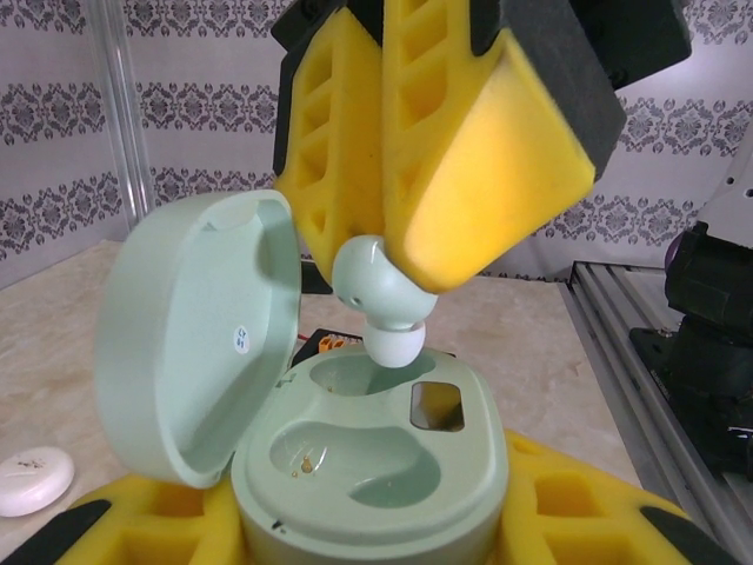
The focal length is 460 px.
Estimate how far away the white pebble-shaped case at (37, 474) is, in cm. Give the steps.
Actual size ≈ 4.2 cm
Endpoints: (37, 447), (37, 510)
Size in pixels = 510 - 447 = 63 px
Distance = focal length · actual size / size in pixels = 460 · 4.2 / 63 = 30.7 cm
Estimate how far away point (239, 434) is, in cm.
7.1
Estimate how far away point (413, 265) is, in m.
0.076
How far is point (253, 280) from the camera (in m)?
0.087
